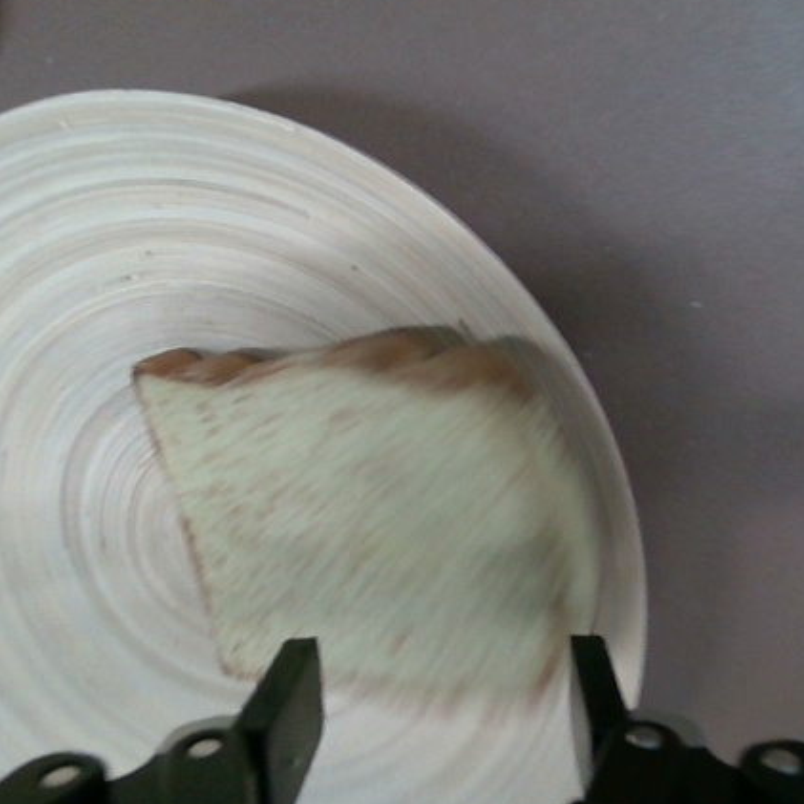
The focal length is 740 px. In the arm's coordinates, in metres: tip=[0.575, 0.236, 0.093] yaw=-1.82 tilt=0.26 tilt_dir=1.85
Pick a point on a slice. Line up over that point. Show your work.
Slice: pixel (382, 495)
Going straight down, the gripper lands at: (486, 577)
Offset right in the image ~ -0.029 m
Offset up in the image ~ 0.024 m
Image right, in the arm's axes = (cos(yaw), sin(yaw)) = (cos(-1.82), sin(-1.82)) = (-0.247, -0.969)
Image up, in the arm's axes = (-sin(yaw), cos(yaw)) = (0.969, -0.247)
Move = offset right * image right + offset up * image up = -0.029 * (-0.247, -0.969) + 0.024 * (0.969, -0.247) = (0.030, 0.022) m
Goal = tip + move = (0.575, 0.236) + (0.030, 0.022) = (0.605, 0.258) m
Length of the move = sqrt(0.030**2 + 0.022**2) = 0.037 m
Lined up before the move (within 0.02 m)? 0.037 >= 0.02, so no
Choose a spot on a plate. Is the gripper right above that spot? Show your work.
Plate: pixel (81, 235)
Going straight down, the gripper lands at: (486, 577)
Offset right in the image ~ -0.133 m
Offset up in the image ~ 0.095 m
Image right, in the arm's axes = (cos(yaw), sin(yaw)) = (cos(-1.82), sin(-1.82)) = (-0.247, -0.969)
Image up, in the arm's axes = (-sin(yaw), cos(yaw)) = (0.969, -0.247)
Move = offset right * image right + offset up * image up = -0.133 * (-0.247, -0.969) + 0.095 * (0.969, -0.247) = (0.125, 0.105) m
Goal = tip + move = (0.575, 0.236) + (0.125, 0.105) = (0.700, 0.341) m
Length of the move = sqrt(0.125**2 + 0.105**2) = 0.163 m
Lined up (within 0.02 m)? 0.163 >= 0.02, so no
